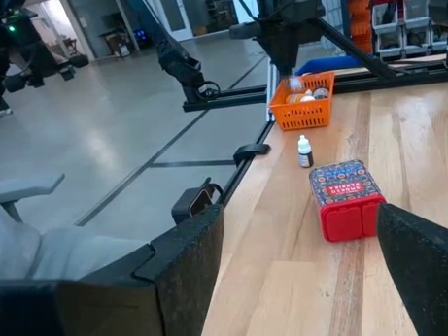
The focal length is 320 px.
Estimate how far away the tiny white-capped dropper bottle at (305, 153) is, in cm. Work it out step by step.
Real span ≈ 4.7 cm
Endpoints: (303, 135), (307, 167)
Span in pixels = √((307 - 303)² + (167 - 135)²) = 32 px
Distance = focal length · real span / span in pixels = 320 · 4.7 / 32 = 47.0 cm
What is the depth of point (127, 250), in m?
0.80
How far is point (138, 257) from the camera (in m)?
0.07
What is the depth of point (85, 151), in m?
3.11
